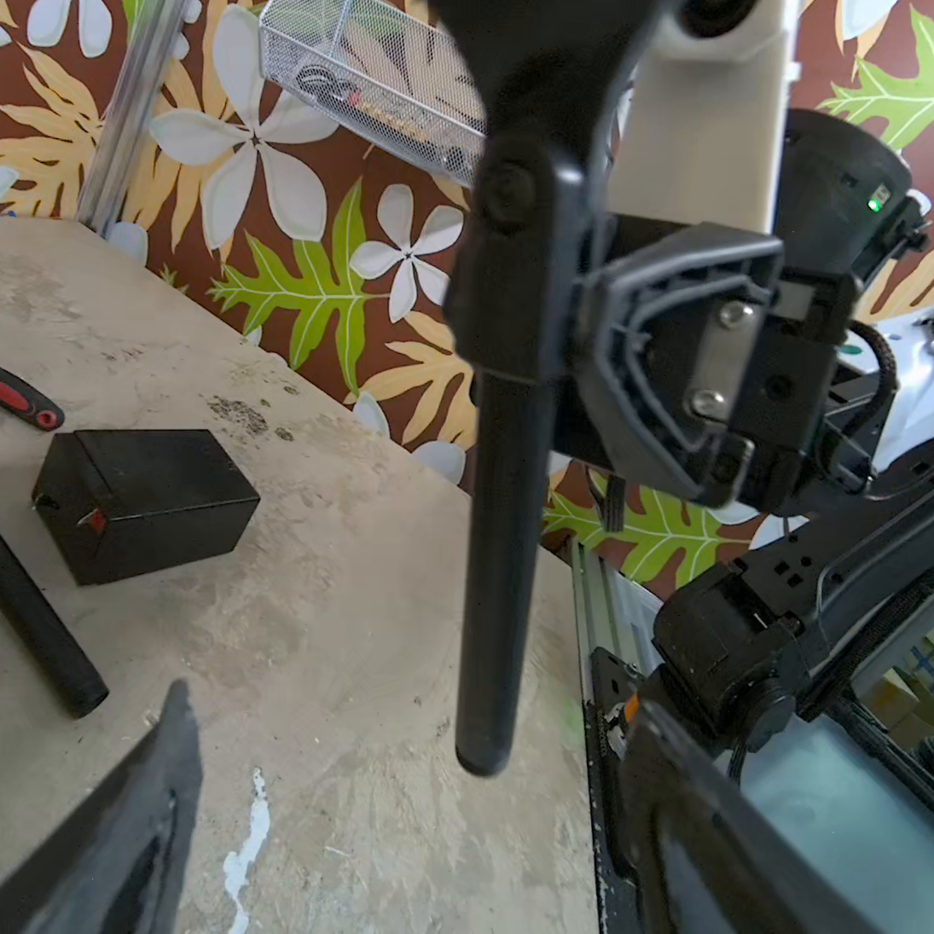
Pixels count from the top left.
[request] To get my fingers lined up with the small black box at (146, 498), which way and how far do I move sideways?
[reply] 15.0 cm to the left
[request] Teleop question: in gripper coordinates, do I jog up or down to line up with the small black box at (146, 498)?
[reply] down
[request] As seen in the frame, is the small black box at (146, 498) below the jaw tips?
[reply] no
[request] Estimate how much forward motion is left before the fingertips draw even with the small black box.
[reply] 19.6 cm
